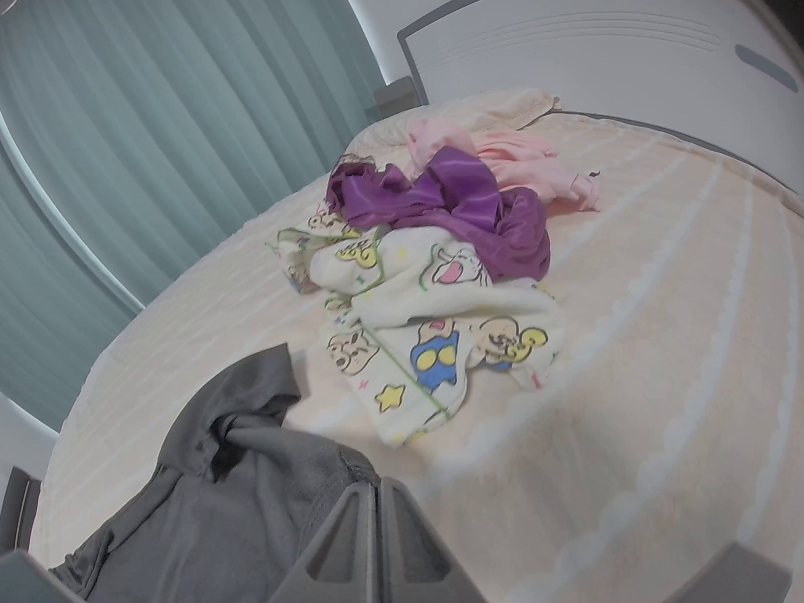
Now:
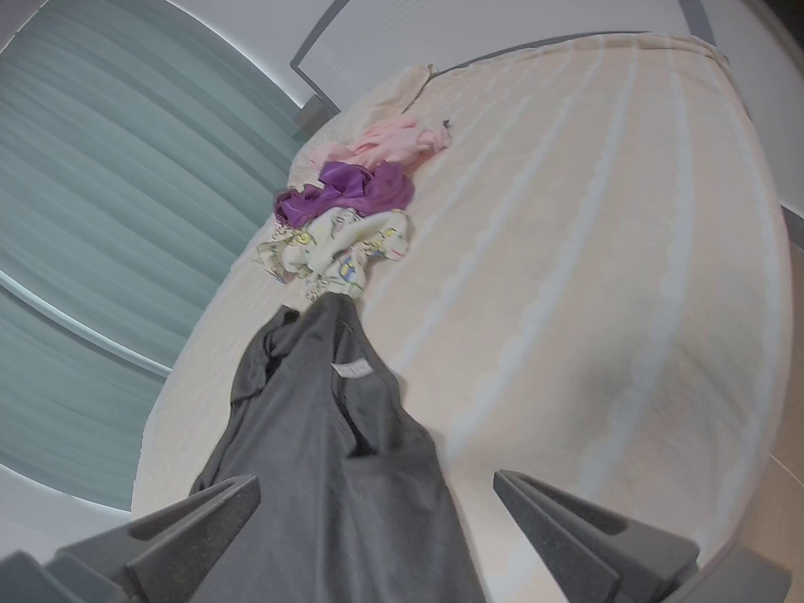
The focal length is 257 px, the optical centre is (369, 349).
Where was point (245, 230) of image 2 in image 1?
[277, 189]
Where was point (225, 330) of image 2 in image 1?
[204, 308]
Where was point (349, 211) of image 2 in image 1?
[467, 251]
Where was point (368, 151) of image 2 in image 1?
[501, 162]
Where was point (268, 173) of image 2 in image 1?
[326, 138]
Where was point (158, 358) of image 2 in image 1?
[134, 290]
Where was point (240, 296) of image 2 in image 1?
[238, 270]
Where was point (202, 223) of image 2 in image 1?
[234, 164]
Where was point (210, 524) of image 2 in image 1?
on the gripper
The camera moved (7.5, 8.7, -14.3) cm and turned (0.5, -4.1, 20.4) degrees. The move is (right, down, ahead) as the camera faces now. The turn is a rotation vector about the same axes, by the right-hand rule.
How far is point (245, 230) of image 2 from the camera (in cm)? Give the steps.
Same point in image 1: (277, 189)
Lens distortion: too large to triangulate
Estimated depth ≈ 133.8 cm
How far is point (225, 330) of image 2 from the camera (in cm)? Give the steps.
Same point in image 1: (204, 308)
Lens distortion: too large to triangulate
Estimated depth ≈ 63.4 cm
